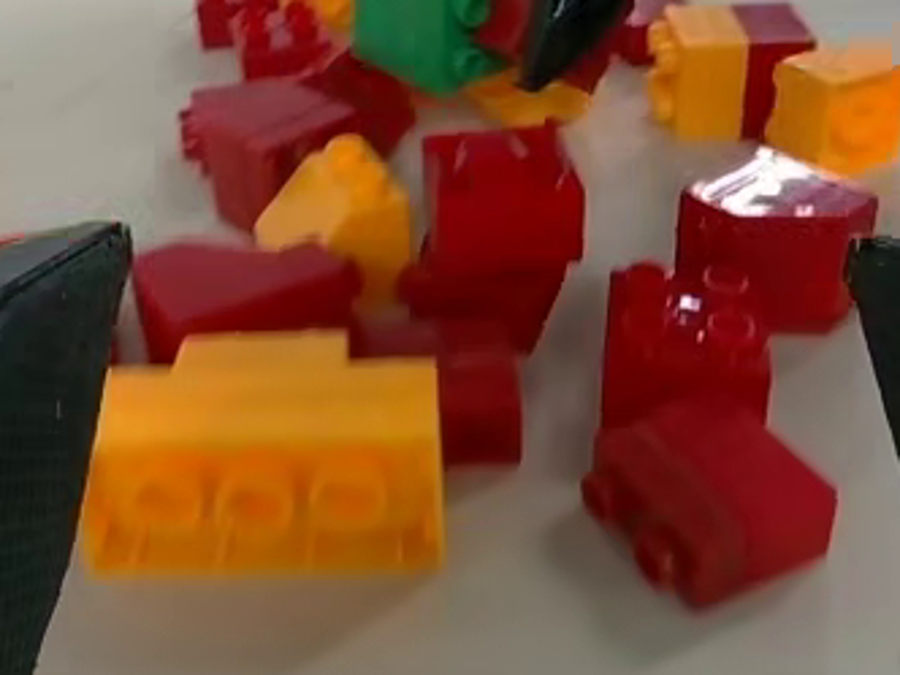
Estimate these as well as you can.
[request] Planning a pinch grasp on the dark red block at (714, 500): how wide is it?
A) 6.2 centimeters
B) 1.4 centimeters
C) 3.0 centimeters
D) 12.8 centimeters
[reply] C
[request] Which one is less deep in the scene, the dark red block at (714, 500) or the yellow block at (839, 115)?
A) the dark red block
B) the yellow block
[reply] A
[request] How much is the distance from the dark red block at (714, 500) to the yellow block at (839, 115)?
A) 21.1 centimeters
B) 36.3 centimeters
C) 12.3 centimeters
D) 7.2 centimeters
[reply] C
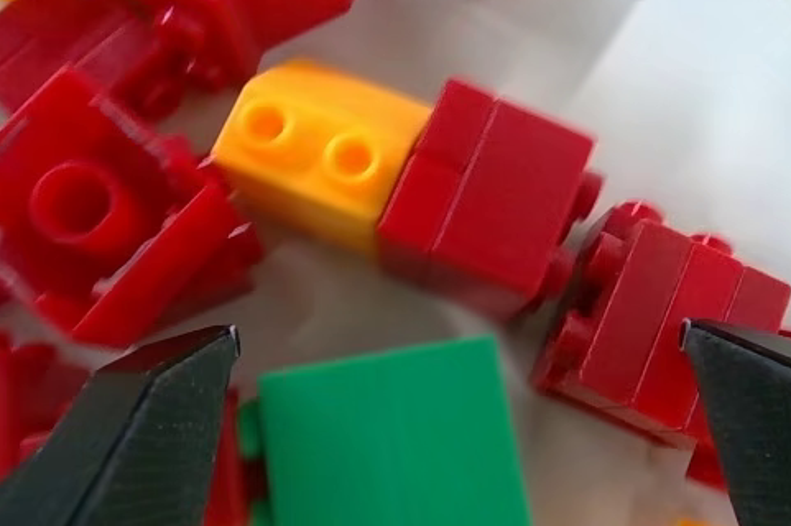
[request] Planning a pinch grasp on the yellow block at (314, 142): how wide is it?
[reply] 2.8 centimeters
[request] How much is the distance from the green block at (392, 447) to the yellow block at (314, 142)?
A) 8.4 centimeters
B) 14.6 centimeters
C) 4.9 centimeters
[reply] C
